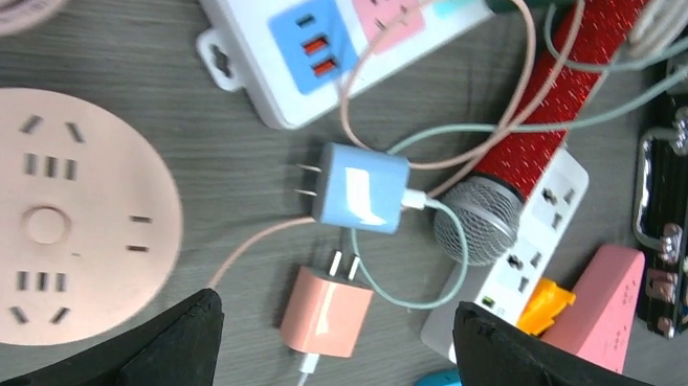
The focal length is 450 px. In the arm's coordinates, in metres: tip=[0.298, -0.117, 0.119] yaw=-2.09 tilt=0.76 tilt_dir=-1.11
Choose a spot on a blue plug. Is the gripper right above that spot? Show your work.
Blue plug: pixel (359, 187)
Where the gripper would land: (246, 239)
Gap right in the image ≈ 0.052 m
Gap up in the image ≈ 0.028 m
Image right, in the arm's axes = (cos(yaw), sin(yaw)) = (cos(-2.09), sin(-2.09)) = (-0.496, -0.868)
Image up, in the arm's axes = (-sin(yaw), cos(yaw)) = (0.868, -0.496)
Move = gap right × image right + gap up × image up = 0.052 × (-0.496, -0.868) + 0.028 × (0.868, -0.496) = (-0.001, -0.059) m
Goal = tip + move = (0.298, -0.117) + (-0.001, -0.059) = (0.297, -0.176) m
Length of the move = √((-0.001)² + (-0.059)²) = 0.059 m
Lined up (within 0.02 m)? 0.059 ≥ 0.02, so no
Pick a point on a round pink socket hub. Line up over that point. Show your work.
Round pink socket hub: pixel (28, 213)
Where the gripper would land: (246, 239)
Gap right in the image ≈ -0.090 m
Gap up in the image ≈ 0.027 m
Image right, in the arm's axes = (cos(yaw), sin(yaw)) = (cos(-2.09), sin(-2.09)) = (-0.496, -0.868)
Image up, in the arm's axes = (-sin(yaw), cos(yaw)) = (0.868, -0.496)
Move = gap right × image right + gap up × image up = -0.090 × (-0.496, -0.868) + 0.027 × (0.868, -0.496) = (0.068, 0.065) m
Goal = tip + move = (0.298, -0.117) + (0.068, 0.065) = (0.366, -0.052) m
Length of the move = √(0.068² + 0.065²) = 0.094 m
Already lined up (within 0.02 m)? 0.094 ≥ 0.02, so no
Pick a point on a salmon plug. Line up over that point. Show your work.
Salmon plug: pixel (325, 314)
Where the gripper would land: (246, 239)
Gap right in the image ≈ 0.034 m
Gap up in the image ≈ -0.041 m
Image right, in the arm's axes = (cos(yaw), sin(yaw)) = (cos(-2.09), sin(-2.09)) = (-0.496, -0.868)
Image up, in the arm's axes = (-sin(yaw), cos(yaw)) = (0.868, -0.496)
Move = gap right × image right + gap up × image up = 0.034 × (-0.496, -0.868) + (-0.041) × (0.868, -0.496) = (-0.052, -0.009) m
Goal = tip + move = (0.298, -0.117) + (-0.052, -0.009) = (0.246, -0.126) m
Length of the move = √((-0.052)² + (-0.009)²) = 0.053 m
Already lined up (within 0.02 m)? 0.053 ≥ 0.02, so no
